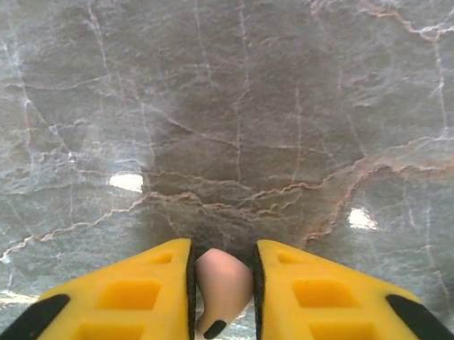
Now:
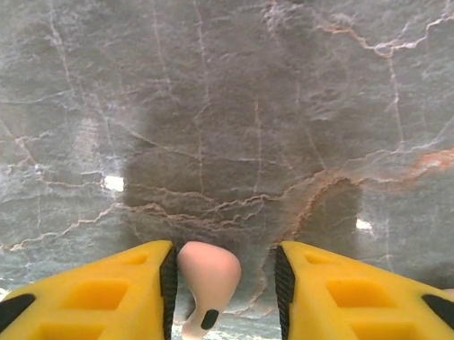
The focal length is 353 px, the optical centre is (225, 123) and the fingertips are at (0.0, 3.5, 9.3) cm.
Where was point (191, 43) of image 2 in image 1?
[231, 27]
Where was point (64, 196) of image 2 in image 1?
[97, 185]
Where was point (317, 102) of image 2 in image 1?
[360, 88]
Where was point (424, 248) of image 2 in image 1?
out of view
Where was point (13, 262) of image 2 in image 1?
[43, 252]
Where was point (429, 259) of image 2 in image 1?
out of view
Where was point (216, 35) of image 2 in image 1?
[258, 19]
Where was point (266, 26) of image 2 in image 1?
[310, 9]
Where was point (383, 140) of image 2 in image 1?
[426, 127]
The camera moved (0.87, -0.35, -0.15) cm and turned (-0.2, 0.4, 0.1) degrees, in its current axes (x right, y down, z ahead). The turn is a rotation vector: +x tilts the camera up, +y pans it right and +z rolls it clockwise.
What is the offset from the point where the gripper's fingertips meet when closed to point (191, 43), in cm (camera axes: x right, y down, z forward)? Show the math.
In image 1: (231, 27)
Lens distortion: small
Without the rotation = (231, 27) rotated by (0.2, -0.4, -0.1) degrees = (228, 26)
Parallax in x = 228 − 191 = 37 px
Pixels from centre = 228 − 225 = 3 px
Depth = (focal length × move right − pixels from centre × move ahead) ÷ parallax = (353 × 0.87 − 3 × (-0.15)) ÷ 37 = (307.11 − (-0.45)) ÷ 37 = 307.56 ÷ 37 = 8.3 cm
Right of the camera = (x − centre x) × depth ÷ focal length = (191 − 225) × 8.3 ÷ 353 = -0.8 cm
Down from the camera = (y − centre y) × depth ÷ focal length = (43 − 123) × 8.3 ÷ 353 = -1.9 cm
Offset = (right, down, depth) − fingertips = (-0.8, -1.9, 8.3) − (0.0, 3.5, 9.3) = (-0.8, -5.4, -1.0) cm
Between the fingers? no
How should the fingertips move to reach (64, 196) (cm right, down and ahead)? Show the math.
In image 1: (97, 185)
Lens distortion: small
Without the rotation = (97, 185) rotated by (0.2, -0.4, -0.1) degrees = (94, 184)
Parallax in x = 94 − 64 = 30 px
Pixels from centre = 94 − 225 = -131 px
Depth = (focal length × move right − pixels from centre × move ahead) ÷ parallax = (353 × 0.87 − (-131) × (-0.15)) ÷ 30 = (307.11 − 19.65) ÷ 30 = 287.46 ÷ 30 = 9.6 cm
Right of the camera = (x − centre x) × depth ÷ focal length = (64 − 225) × 9.6 ÷ 353 = -4.4 cm
Down from the camera = (y − centre y) × depth ÷ focal length = (196 − 123) × 9.6 ÷ 353 = 2.0 cm
Offset = (right, down, depth) − fingertips = (-4.4, 2.0, 9.6) − (0.0, 3.5, 9.3) = (-4.4, -1.5, 0.3) cm
Between the fingers? maybe
